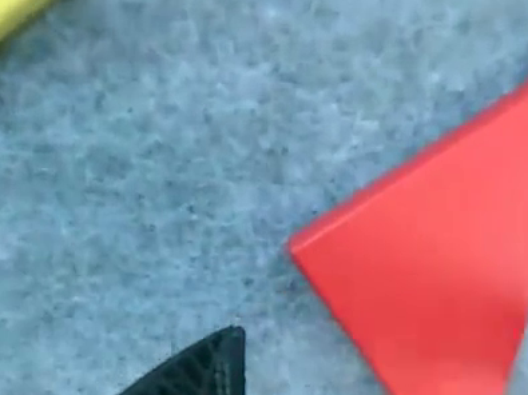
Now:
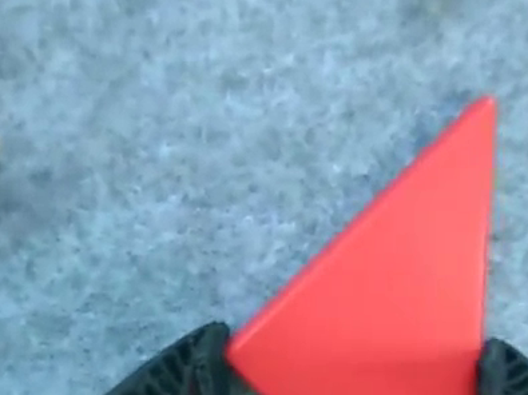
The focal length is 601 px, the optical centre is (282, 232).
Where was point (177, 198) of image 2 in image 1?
[267, 67]
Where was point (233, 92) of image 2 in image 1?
out of view
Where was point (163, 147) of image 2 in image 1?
[268, 10]
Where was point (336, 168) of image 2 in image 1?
[433, 78]
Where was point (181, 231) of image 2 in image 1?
[262, 102]
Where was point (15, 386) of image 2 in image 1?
[61, 214]
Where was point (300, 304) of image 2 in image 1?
[367, 205]
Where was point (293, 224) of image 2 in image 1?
[375, 124]
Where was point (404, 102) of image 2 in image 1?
[524, 26]
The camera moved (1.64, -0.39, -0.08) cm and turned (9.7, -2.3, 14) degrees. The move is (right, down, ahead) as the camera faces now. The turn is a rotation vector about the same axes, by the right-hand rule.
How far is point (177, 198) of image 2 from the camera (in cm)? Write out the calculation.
In image 1: (267, 67)
Lens distortion: small
With the camera's turn undone = (267, 67) rotated by (-9.7, 2.3, -14) degrees = (265, 177)
Parallax in x = 265 - 177 = 88 px
Pixels from centre = 265 - 282 = -17 px
Depth = (focal length * move right - pixels from centre * move ahead) / parallax = (601 * 1.64 - (-17) * (-0.08)) / 88 = (985.64 - 1.36) / 88 = 984.28 / 88 = 11.2 cm
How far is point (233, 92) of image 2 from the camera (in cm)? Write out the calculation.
In image 1: out of view, so can't triangulate
Depth by eye: about 11.0 cm
